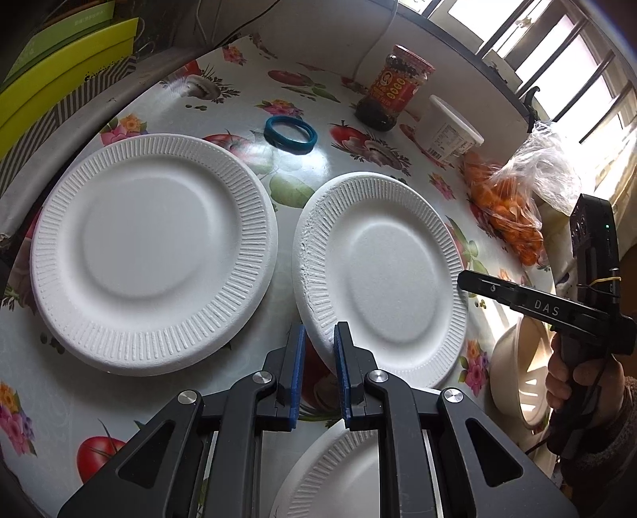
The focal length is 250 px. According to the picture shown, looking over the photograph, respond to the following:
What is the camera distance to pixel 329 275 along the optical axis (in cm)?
14.8

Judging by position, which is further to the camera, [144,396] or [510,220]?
[510,220]

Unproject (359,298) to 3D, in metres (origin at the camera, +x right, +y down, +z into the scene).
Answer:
(0.028, 0.020, 0.159)

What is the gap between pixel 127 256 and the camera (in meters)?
0.117

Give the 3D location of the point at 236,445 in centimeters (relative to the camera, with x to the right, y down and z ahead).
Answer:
(-2.0, 4.4, 4.7)

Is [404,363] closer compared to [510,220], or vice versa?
[404,363]

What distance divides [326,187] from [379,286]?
0.077 meters

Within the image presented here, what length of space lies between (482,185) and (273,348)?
39.7 centimetres

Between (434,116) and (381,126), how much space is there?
96 mm

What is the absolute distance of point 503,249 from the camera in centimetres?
32.9

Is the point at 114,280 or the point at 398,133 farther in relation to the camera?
the point at 398,133

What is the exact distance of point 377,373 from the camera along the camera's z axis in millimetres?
79

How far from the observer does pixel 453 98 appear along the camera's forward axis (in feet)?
1.208

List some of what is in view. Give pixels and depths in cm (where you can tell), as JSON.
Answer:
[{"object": "red-labelled jar", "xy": [392, 87], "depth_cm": 25.3}, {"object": "blue ring", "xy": [290, 133]}, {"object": "beige bowl", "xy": [517, 370]}, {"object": "white foam plate", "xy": [382, 274], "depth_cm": 17.3}, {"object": "white tub", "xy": [447, 132], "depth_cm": 30.0}]

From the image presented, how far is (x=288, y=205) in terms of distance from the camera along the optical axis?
184mm

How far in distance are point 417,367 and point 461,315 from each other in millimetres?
70

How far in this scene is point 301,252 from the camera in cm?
13.4

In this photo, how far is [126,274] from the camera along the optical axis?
0.369 feet
